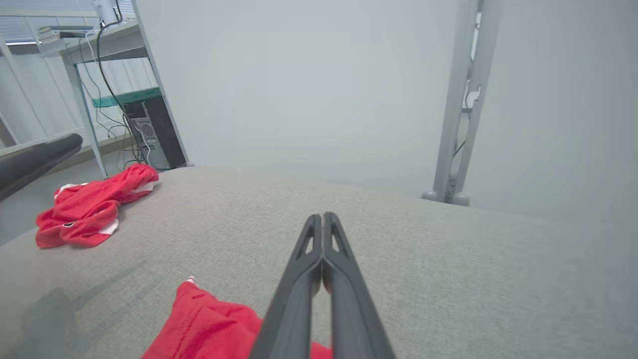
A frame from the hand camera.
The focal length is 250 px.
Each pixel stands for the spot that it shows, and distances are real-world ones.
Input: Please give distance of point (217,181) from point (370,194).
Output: 311 millimetres.
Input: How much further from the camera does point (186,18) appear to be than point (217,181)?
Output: 250 millimetres.
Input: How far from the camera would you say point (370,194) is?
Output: 421 millimetres.
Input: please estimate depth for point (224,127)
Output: 900 millimetres.
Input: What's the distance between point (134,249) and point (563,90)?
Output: 768 millimetres.
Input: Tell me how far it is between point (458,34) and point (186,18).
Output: 780 millimetres.
